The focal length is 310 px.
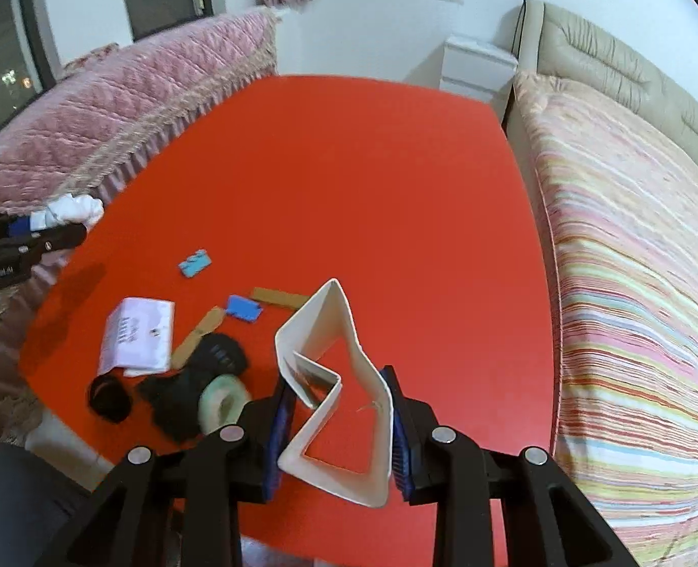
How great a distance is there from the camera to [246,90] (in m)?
0.55

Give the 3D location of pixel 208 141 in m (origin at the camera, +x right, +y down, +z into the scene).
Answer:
(-0.210, -0.219, 0.406)

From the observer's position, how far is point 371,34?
1.42 meters

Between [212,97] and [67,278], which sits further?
[212,97]

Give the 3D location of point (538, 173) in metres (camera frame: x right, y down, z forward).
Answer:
(0.433, -0.254, 0.584)

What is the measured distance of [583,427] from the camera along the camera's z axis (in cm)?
24.8

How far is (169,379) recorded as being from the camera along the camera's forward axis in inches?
6.77

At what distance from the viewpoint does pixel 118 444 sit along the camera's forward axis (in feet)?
0.55

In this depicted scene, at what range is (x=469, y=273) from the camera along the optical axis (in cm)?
26.8

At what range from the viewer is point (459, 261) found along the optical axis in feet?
0.90

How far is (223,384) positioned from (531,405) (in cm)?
22.1

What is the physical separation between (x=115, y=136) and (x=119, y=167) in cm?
5.3

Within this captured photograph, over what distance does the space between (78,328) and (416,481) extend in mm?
324

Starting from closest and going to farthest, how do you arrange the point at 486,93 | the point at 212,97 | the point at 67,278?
the point at 67,278, the point at 212,97, the point at 486,93

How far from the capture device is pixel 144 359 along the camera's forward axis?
19.7cm

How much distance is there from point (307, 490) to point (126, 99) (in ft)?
1.73

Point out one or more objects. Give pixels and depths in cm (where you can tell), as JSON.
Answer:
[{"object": "printed paper slip", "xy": [140, 336], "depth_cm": 20.5}, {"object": "collapsed white carton sleeve", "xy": [335, 371]}, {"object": "pale green roll", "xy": [221, 402], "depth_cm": 16.3}, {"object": "red table", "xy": [386, 184], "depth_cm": 33.7}]

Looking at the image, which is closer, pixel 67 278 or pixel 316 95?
pixel 67 278
